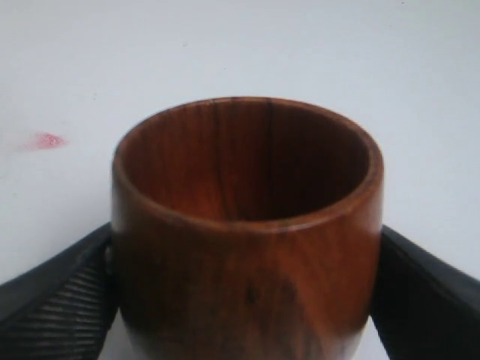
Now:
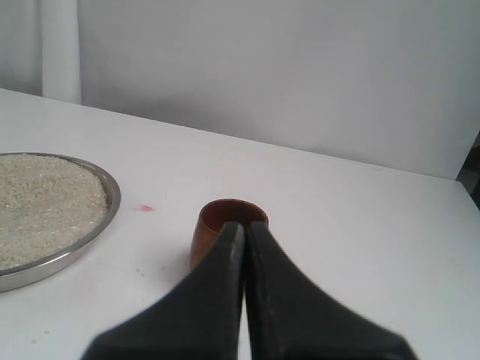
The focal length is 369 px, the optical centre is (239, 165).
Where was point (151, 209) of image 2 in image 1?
[59, 142]
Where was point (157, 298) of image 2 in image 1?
out of view
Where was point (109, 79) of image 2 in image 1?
out of view
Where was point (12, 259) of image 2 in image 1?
out of view
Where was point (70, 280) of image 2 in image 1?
out of view
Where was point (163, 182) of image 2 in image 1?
[95, 68]
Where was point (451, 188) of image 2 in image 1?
out of view
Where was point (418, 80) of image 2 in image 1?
out of view
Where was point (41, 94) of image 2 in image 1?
out of view
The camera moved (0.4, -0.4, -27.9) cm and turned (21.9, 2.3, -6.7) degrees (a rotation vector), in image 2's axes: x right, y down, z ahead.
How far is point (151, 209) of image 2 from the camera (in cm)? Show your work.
Same point in image 1: (59, 142)
Lens distortion: small
With the camera's turn undone = (59, 142) rotated by (-21.9, -2.3, 6.7) degrees = (28, 264)
Parallax in x = 28 - 151 = -123 px
Pixels from centre = 28 - 239 = -211 px
Depth = (focal length × move right - pixels from centre × move ahead) / parallax = (369 × 0.4 - (-211) × (-27.9)) / (-123) = (147.6 - 5886.9) / (-123) = -5739.3 / (-123) = 46.7 cm
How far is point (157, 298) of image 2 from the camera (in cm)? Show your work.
Same point in image 1: out of view, so can't triangulate
Depth by eye ≈ 34.8 cm
